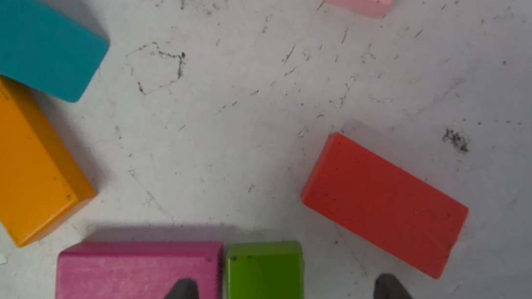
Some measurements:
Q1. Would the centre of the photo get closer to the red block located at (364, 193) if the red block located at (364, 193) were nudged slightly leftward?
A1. yes

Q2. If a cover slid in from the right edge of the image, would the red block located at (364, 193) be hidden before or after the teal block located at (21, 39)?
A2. before

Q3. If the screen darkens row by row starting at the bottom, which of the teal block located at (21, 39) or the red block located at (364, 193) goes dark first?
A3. the red block

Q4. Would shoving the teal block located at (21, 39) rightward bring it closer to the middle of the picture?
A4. yes

